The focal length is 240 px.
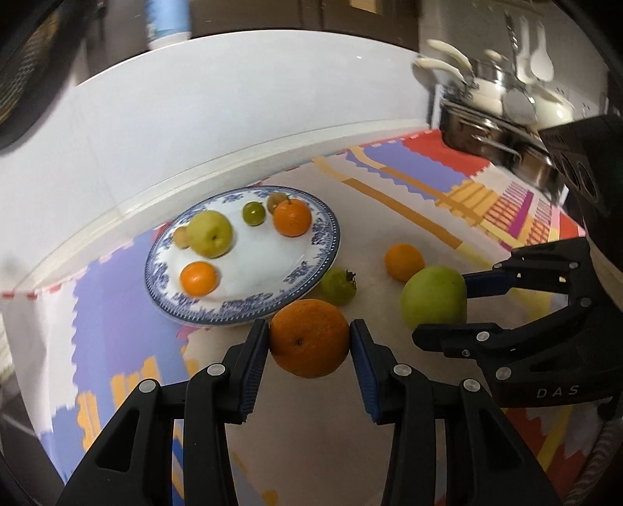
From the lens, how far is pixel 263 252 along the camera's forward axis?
242mm

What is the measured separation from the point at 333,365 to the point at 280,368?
0.065 metres

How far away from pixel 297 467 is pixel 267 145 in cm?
38.6

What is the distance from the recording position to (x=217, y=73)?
219 millimetres

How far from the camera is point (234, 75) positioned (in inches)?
9.23

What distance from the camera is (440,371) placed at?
0.476 feet

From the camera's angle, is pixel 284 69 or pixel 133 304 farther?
pixel 284 69

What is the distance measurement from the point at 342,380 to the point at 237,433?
8.2 cm

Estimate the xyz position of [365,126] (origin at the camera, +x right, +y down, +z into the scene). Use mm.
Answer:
(113, -278, 415)

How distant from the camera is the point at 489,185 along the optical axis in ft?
1.151

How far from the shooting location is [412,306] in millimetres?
137

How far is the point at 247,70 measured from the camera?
23.8 cm

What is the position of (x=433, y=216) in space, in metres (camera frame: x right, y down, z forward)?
(0.163, -0.062, 0.277)

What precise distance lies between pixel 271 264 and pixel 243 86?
0.823ft

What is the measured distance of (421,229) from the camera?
0.850ft

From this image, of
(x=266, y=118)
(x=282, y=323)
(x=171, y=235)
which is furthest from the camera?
(x=266, y=118)

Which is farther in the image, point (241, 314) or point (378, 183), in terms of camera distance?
point (378, 183)

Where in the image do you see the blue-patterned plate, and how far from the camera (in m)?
[325,249], 0.224 m
